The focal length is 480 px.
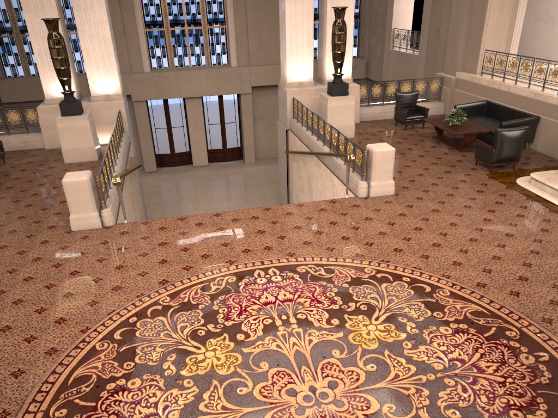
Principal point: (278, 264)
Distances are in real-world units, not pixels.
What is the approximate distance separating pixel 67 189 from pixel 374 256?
456 cm

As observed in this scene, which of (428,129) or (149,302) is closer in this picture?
(149,302)

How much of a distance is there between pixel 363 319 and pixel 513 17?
1155cm

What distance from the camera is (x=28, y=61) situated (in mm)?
17051

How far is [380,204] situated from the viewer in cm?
796

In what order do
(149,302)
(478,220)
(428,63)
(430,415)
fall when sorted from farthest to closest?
(428,63) > (478,220) > (149,302) > (430,415)

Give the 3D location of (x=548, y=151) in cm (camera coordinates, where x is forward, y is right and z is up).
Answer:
(992, 557, 233)

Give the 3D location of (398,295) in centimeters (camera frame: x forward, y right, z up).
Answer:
(561, 140, -37)

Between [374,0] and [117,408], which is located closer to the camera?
[117,408]

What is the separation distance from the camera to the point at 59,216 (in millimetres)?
7885

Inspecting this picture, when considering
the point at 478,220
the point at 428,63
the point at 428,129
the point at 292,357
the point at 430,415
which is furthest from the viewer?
the point at 428,63

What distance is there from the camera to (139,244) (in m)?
6.94

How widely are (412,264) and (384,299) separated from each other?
92 centimetres

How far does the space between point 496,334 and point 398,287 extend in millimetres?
1232

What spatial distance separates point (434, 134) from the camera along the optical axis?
456 inches

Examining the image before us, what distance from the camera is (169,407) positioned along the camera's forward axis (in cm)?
418

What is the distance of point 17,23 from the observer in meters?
16.4

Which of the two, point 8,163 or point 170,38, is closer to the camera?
point 8,163

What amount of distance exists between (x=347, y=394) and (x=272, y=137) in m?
17.0

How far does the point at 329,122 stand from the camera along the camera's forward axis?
11277 millimetres

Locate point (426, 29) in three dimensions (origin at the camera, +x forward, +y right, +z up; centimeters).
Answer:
(1457, 447, 714)

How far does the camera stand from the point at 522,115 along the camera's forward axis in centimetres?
1034

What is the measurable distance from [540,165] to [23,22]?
1685cm
